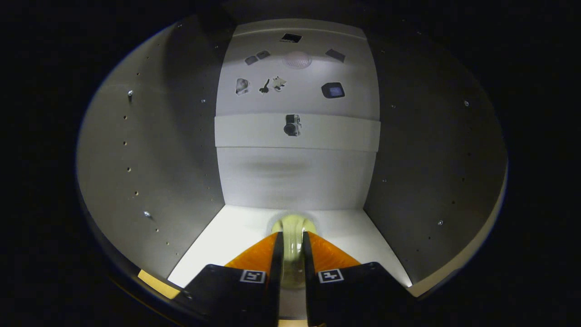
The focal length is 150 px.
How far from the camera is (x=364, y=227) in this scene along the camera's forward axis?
0.246 metres

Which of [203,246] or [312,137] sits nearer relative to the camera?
[203,246]

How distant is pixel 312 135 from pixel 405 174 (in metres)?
0.183

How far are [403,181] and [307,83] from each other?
0.263 metres

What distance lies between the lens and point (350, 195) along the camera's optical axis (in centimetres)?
31.7

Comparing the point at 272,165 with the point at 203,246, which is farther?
the point at 272,165

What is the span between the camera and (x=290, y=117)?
0.261 meters

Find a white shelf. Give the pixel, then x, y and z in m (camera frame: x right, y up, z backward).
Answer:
[297, 131], at (0.005, 0.080, -0.270)

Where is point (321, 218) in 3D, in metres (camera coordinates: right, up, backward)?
(0.056, -0.117, -0.290)

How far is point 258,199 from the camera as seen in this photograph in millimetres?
320

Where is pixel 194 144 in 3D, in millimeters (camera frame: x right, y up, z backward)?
(-168, 48, -209)

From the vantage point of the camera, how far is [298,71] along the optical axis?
23.3cm

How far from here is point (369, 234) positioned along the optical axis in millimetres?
222

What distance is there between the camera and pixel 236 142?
0.276m

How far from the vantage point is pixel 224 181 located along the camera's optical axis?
1.006 ft

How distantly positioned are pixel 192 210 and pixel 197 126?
6.48 inches

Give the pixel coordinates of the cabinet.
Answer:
(150, 149)

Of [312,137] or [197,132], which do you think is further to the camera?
[312,137]

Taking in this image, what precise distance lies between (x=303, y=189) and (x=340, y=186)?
7.9cm
